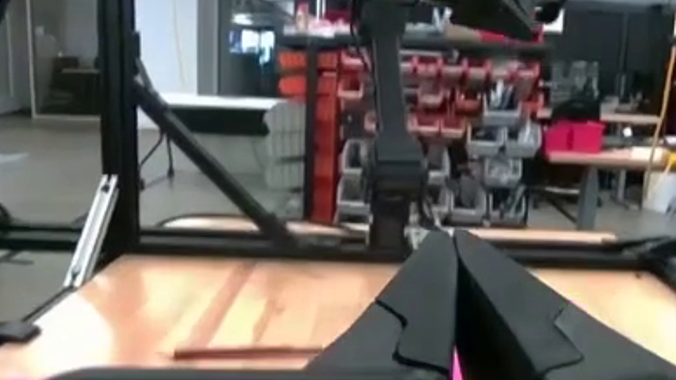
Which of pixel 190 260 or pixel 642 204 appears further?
pixel 642 204

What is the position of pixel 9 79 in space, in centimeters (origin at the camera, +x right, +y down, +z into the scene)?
(-270.0, -92.5, 488.0)

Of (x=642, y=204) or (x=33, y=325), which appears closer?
(x=33, y=325)

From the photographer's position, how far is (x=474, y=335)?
80 millimetres

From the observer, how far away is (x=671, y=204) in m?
3.359

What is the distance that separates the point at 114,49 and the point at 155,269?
26.8 centimetres

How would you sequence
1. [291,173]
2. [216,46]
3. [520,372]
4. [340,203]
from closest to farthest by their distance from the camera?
[520,372] < [340,203] < [291,173] < [216,46]

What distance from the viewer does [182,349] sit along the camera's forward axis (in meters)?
0.529

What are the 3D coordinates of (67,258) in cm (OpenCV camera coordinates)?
(-33.2, 8.4, 73.8)

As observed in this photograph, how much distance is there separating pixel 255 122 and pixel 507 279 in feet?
11.798

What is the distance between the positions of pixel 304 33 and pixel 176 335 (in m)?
2.105

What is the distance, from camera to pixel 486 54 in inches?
84.36

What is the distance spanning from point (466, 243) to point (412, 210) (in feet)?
2.259

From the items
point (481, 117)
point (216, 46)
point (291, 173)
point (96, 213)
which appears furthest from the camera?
point (216, 46)

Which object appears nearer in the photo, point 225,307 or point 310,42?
point 225,307

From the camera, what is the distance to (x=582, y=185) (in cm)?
254.4

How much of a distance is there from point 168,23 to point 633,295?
467.2cm

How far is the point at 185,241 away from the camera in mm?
769

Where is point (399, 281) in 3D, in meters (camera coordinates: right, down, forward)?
(0.009, 0.013, 0.081)

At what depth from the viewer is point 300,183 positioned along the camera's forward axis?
8.488ft

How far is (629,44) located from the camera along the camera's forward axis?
12.528 feet

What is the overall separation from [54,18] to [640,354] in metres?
5.493

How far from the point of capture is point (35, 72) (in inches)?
192.26
